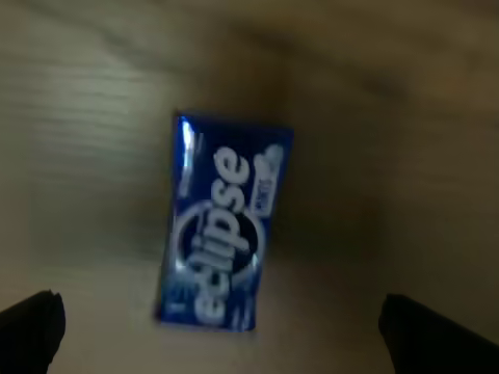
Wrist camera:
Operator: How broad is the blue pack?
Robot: Around 31 millimeters.
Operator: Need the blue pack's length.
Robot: Around 67 millimeters.
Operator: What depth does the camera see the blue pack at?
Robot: Around 102 millimeters.
